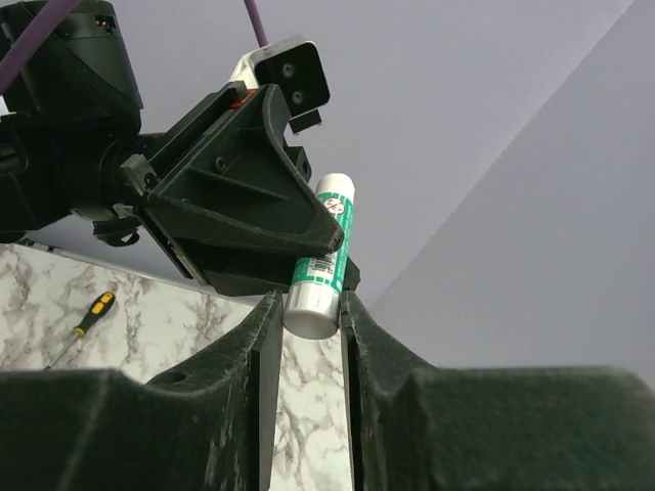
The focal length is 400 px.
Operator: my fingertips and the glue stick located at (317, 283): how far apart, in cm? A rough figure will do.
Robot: 1
